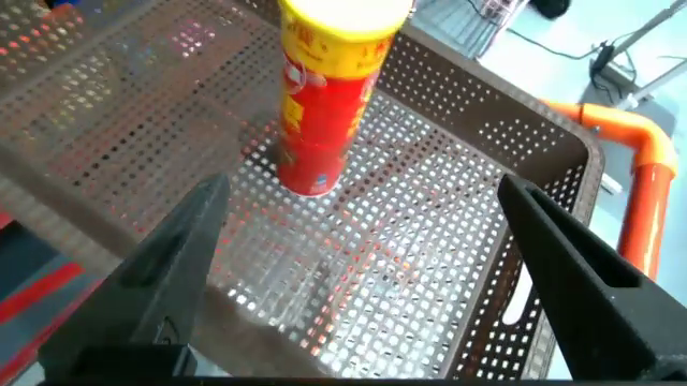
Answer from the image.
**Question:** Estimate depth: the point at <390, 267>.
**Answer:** about 33.1 cm

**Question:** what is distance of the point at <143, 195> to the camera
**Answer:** about 31.7 cm

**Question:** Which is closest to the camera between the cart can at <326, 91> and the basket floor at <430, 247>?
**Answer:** the cart can

